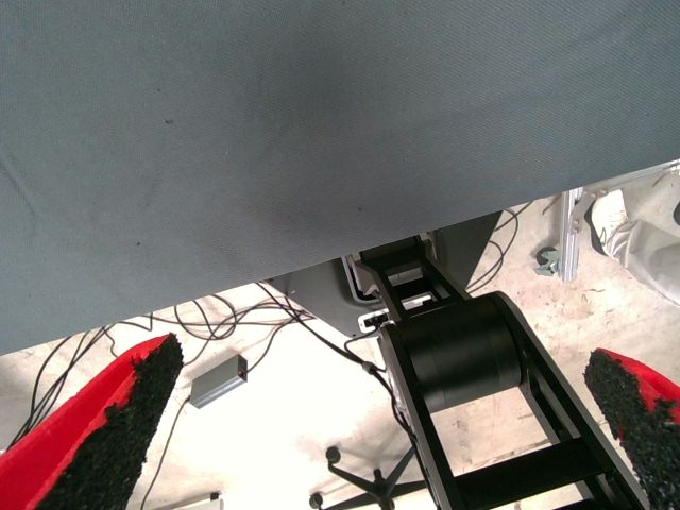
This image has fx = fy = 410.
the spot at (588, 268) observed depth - 1.452m
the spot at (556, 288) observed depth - 1.475m
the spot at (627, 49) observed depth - 0.189m
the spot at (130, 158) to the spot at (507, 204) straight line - 0.185m
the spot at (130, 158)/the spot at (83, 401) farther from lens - the spot at (130, 158)
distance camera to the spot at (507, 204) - 0.222m
